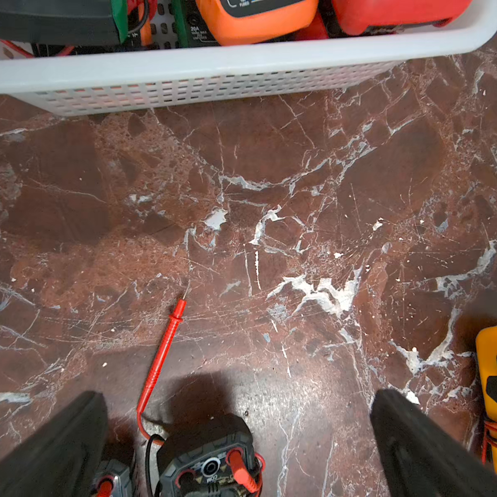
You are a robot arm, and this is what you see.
Query: Depth reading at the red probe at pixel (175,318)? No need to be exact.
Result: 0.22 meters.
Query: Is the red probe at pixel (175,318) positioned to the left or right of the gripper in this frame?
Result: Left.
